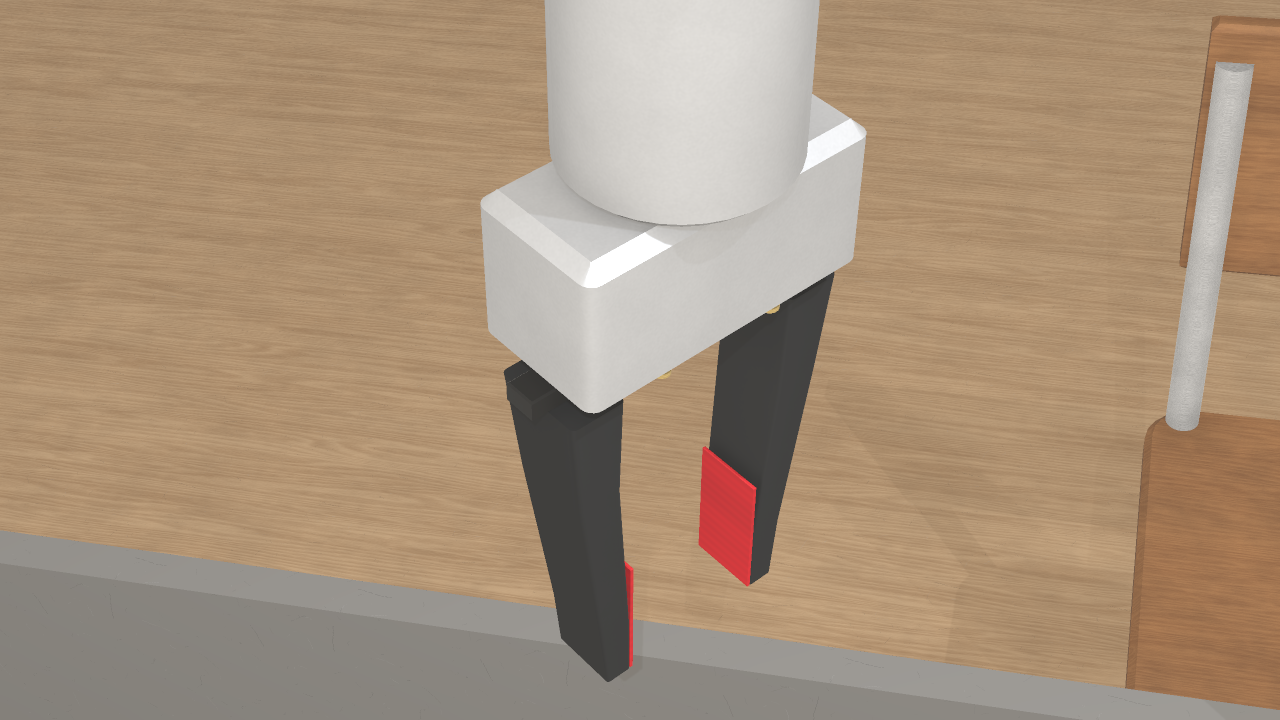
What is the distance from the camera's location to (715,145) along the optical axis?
40.1 cm

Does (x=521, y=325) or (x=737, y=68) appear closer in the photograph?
(x=737, y=68)

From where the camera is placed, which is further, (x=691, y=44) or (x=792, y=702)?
(x=792, y=702)

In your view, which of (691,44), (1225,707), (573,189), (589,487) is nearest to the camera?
(691,44)

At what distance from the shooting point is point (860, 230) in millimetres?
2745

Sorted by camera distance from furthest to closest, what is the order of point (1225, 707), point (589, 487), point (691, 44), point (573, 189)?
1. point (1225, 707)
2. point (589, 487)
3. point (573, 189)
4. point (691, 44)

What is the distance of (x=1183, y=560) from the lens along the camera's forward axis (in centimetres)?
160.0

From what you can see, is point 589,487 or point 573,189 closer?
point 573,189

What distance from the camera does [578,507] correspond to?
0.467 metres

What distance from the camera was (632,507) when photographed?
2.350 meters

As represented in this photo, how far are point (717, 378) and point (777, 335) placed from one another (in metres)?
0.034

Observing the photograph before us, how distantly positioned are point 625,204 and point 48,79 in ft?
9.739

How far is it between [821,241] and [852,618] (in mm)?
1772

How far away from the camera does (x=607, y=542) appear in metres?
0.484

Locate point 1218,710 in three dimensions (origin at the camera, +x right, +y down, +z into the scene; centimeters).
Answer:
(23.5, 14.3, 81.0)

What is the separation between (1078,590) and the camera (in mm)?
2204

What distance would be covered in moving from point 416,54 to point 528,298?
2814 mm

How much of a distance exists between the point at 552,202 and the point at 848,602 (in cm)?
183.0

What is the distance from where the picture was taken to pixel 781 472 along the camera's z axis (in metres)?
0.525

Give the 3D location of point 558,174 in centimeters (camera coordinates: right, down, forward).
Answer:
(-1.8, -4.0, 43.1)

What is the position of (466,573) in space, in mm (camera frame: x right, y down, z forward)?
(-199, 245, 2283)

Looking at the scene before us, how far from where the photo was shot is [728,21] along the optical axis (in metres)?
0.381

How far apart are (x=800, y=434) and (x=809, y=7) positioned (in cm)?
204.7
